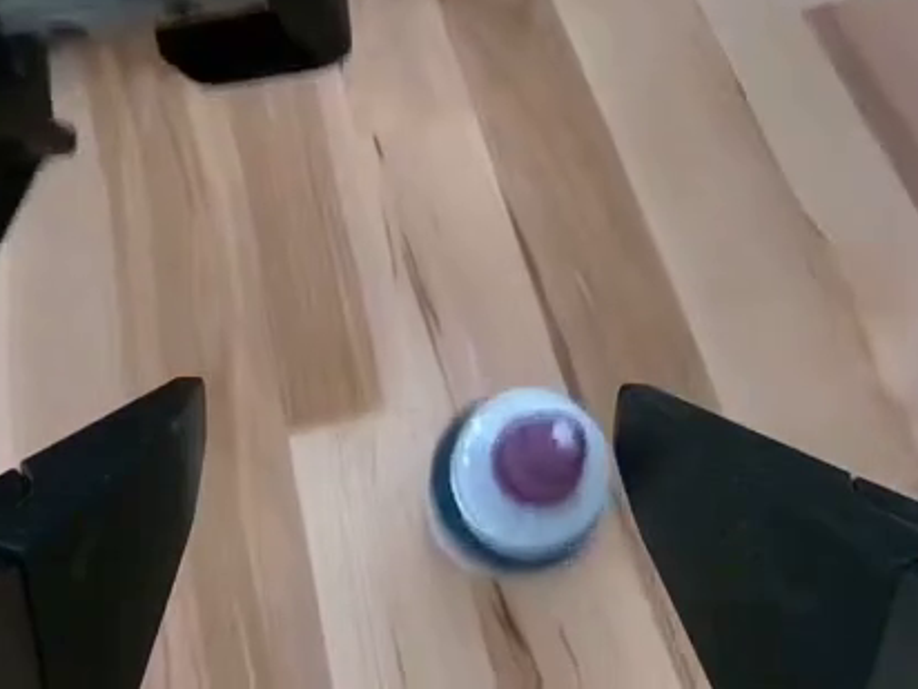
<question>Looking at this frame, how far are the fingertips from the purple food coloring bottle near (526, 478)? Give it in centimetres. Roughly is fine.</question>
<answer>2 cm</answer>
